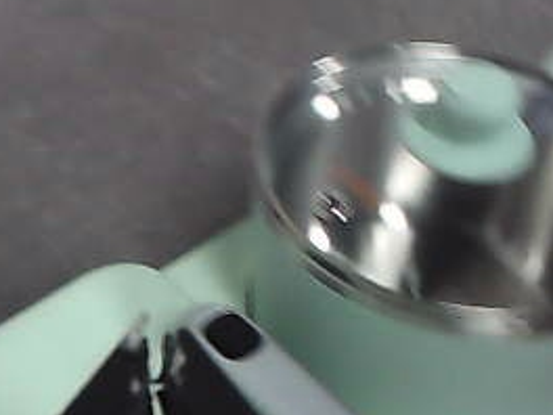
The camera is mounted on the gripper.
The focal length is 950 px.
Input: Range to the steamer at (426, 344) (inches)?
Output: about 13.8 inches
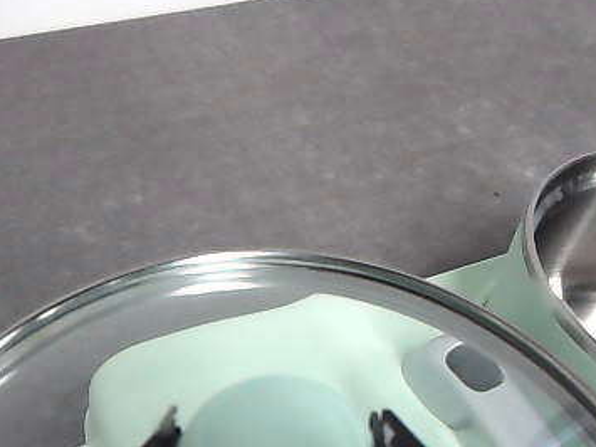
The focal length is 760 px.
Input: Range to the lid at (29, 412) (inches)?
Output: about 6.5 inches
